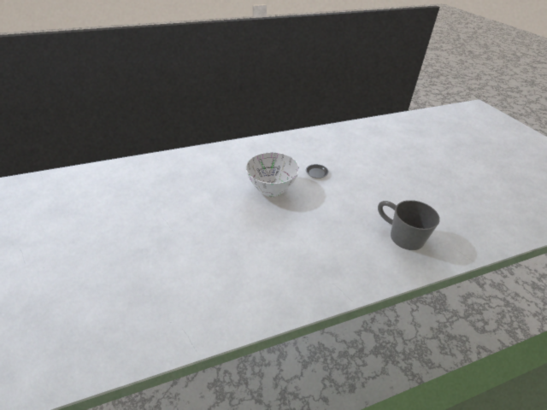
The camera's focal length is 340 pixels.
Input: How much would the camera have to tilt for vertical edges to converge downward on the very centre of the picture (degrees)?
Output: 48 degrees
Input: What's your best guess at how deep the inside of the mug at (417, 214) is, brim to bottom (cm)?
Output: 5.9cm
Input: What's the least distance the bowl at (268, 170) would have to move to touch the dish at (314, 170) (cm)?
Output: 5.3cm
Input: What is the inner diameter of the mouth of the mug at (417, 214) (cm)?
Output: 7.2cm
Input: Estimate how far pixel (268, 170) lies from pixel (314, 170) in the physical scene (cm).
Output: 11.2cm
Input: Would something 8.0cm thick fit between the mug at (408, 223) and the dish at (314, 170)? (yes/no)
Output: Yes
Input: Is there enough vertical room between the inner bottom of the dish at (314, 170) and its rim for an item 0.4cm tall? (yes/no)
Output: Yes
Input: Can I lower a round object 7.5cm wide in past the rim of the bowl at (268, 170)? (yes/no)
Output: Yes
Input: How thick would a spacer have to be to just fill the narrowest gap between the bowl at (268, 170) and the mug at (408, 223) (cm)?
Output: 16.8cm
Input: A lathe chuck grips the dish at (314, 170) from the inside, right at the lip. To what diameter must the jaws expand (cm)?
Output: 4.8cm
